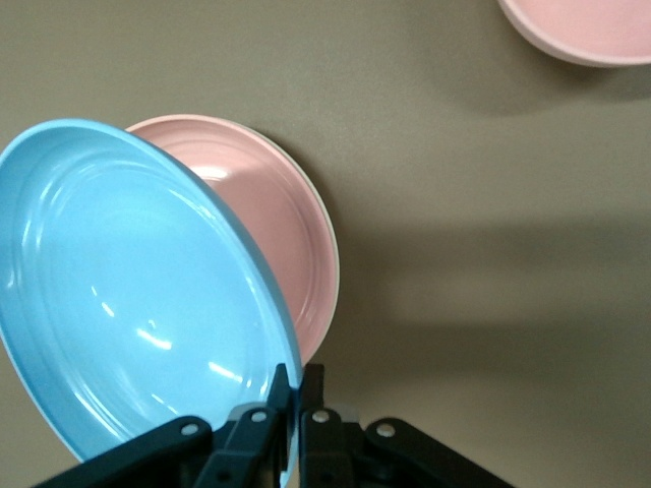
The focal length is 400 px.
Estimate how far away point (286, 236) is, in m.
0.263
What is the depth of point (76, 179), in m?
0.171
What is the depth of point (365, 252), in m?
0.268
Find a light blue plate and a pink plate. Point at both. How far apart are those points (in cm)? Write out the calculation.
Light blue plate: pixel (145, 317), depth: about 19.1 cm
Pink plate: pixel (249, 172), depth: about 26.1 cm
Difference across the image: about 9.2 cm
Depth difference = 26.1 - 19.1 = 7.0 cm
Straight-line distance = sqrt(difference across the image^2 + depth difference^2) = sqrt(9.2^2 + 7.0^2) = 11.6 cm
